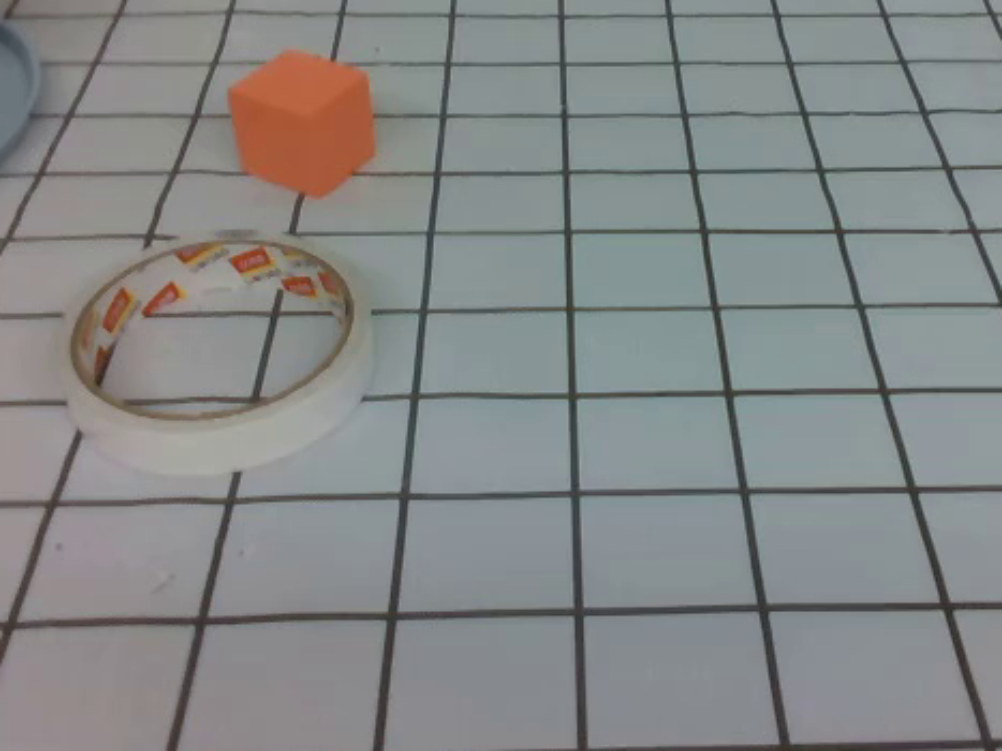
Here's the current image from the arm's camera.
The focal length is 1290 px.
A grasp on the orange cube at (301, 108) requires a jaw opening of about 5 cm.
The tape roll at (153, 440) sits 36 cm from the camera.
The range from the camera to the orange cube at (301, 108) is 47 cm.
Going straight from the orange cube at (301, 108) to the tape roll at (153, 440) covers 16 cm.
